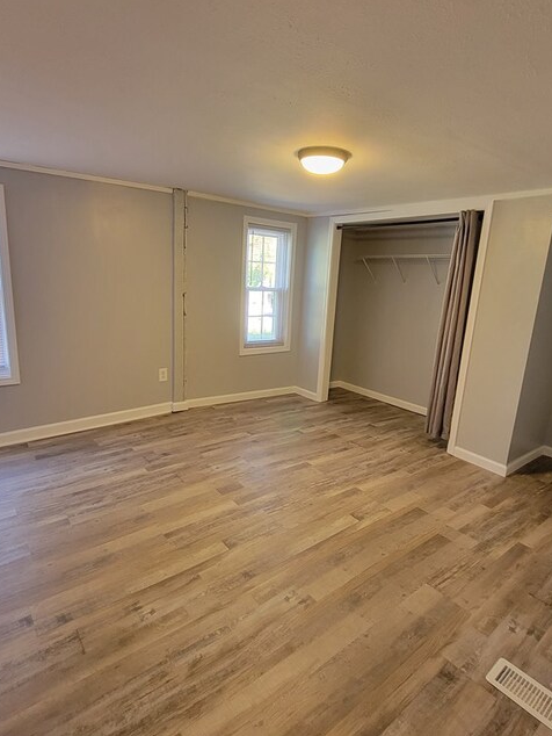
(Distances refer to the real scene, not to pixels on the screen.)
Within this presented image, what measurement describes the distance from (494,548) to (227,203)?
396 centimetres

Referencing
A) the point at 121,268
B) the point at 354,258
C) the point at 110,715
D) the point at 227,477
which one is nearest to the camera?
the point at 110,715

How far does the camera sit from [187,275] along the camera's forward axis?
431 centimetres

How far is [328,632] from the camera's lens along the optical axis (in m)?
1.78

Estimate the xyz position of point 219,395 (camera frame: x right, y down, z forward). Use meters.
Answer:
(-0.67, 0.34, 4.89)

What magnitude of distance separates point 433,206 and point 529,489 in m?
2.60

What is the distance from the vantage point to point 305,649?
169 cm

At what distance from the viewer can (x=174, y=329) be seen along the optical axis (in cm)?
436

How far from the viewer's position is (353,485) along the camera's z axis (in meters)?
3.06

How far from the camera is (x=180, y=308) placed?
4329 mm

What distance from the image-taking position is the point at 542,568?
2239 mm

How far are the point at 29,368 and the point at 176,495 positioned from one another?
186 cm

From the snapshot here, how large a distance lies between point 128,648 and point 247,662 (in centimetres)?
50

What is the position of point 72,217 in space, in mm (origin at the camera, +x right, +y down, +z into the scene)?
(-1754, -1293, 3611)

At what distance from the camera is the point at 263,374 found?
5.21 m

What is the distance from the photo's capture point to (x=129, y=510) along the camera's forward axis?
2.64 m

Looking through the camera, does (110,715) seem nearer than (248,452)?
Yes

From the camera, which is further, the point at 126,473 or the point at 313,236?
the point at 313,236

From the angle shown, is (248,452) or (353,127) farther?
(248,452)

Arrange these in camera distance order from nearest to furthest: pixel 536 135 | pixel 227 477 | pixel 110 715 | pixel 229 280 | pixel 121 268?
1. pixel 110 715
2. pixel 536 135
3. pixel 227 477
4. pixel 121 268
5. pixel 229 280

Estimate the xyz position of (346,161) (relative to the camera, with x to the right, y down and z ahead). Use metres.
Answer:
(0.45, -1.31, 2.61)

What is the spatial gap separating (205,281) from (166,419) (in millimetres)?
1540

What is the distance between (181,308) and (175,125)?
2.27m
